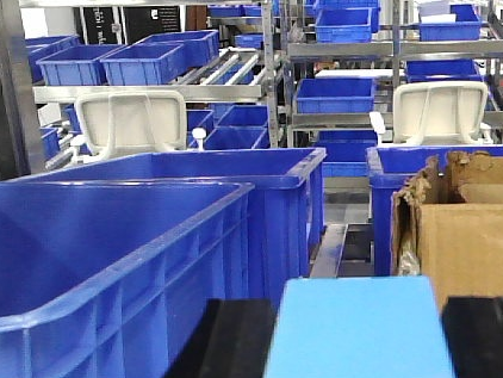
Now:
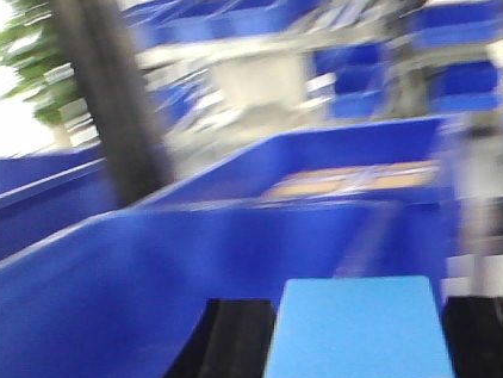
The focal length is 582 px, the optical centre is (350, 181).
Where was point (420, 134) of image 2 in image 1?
[285, 161]
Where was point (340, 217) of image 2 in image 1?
[202, 195]
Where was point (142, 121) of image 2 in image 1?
[12, 117]
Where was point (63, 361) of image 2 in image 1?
out of view
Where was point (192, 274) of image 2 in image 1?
[50, 246]
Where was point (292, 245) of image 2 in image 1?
[154, 220]
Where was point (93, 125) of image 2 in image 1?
out of view
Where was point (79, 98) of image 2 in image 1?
out of view
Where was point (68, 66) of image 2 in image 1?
out of view
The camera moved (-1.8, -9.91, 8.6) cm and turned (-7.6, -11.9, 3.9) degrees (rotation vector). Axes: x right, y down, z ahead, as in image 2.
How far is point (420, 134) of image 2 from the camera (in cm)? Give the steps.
In image 1: (285, 161)
Lens distortion: small
Corrected for the turn = (285, 161) rotated by (7.6, 11.9, -3.9) degrees = (402, 83)
Parallax in y = 83 − 134 = -51 px
Pixels from centre = 83 − 181 = -98 px
Depth = (focal length × move down − pixels from centre × move ahead) / parallax = (582 × (-9.91) − (-98) × 8.6) / (-51) = (-5767.62 − (-842.8)) / (-51) = -4924.82 / (-51) = 96.6 cm
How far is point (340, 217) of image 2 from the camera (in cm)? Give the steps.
In image 1: (202, 195)
Lens distortion: small
Corrected for the turn = (202, 195) rotated by (7.6, 11.9, -3.9) degrees = (324, 124)
Parallax in y = 124 − 217 = -93 px
Pixels from centre = 124 − 181 = -57 px
Depth = (focal length × move down − pixels from centre × move ahead) / parallax = (582 × (-9.91) − (-57) × 8.6) / (-93) = (-5767.62 − (-490.2)) / (-93) = -5277.42 / (-93) = 56.7 cm
